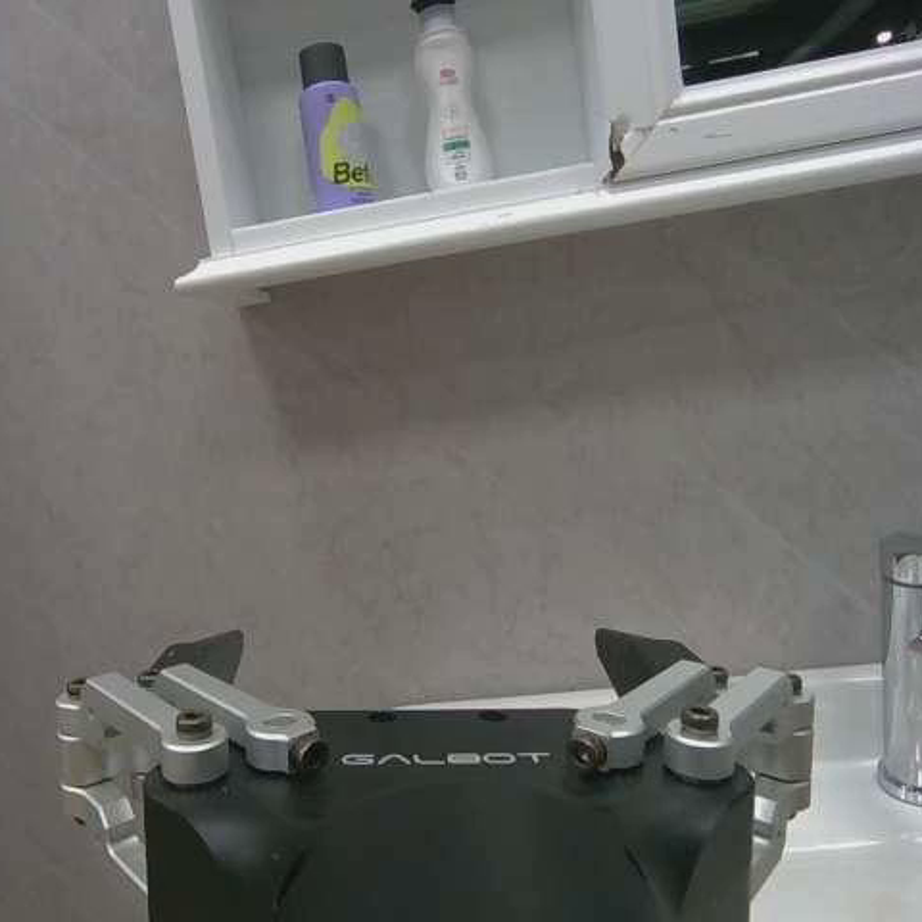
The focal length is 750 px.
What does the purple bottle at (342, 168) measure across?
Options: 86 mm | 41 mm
41 mm

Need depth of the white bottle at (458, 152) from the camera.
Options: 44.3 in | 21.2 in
21.2 in

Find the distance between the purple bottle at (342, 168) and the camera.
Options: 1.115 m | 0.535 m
0.535 m

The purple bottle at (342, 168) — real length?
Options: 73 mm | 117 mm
117 mm

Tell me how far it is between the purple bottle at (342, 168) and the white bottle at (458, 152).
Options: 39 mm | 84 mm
84 mm

